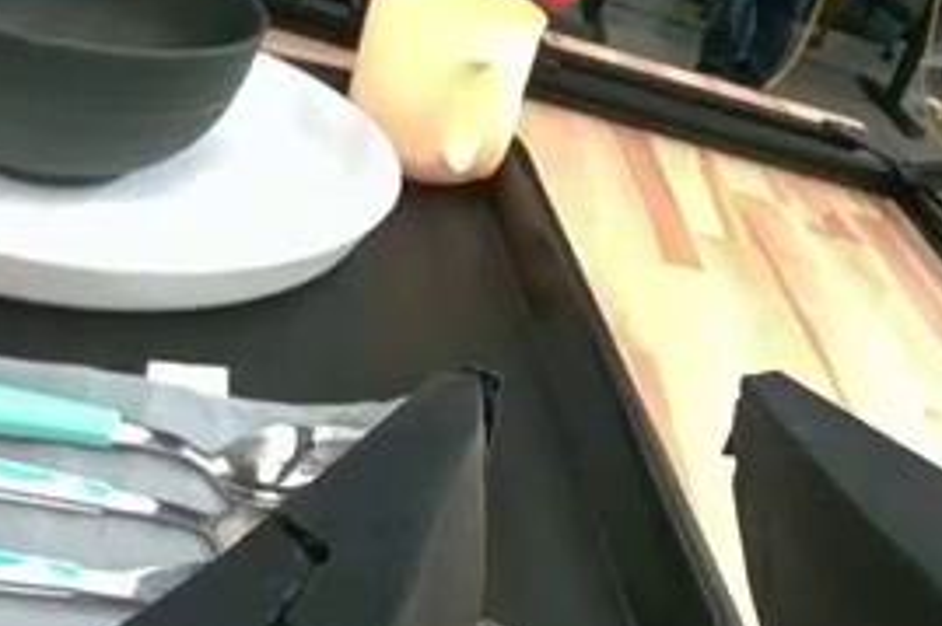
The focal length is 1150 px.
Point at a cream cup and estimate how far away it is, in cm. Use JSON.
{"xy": [446, 61], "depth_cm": 52.8}
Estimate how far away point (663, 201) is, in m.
0.660
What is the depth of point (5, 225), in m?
0.408
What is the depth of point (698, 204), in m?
0.670
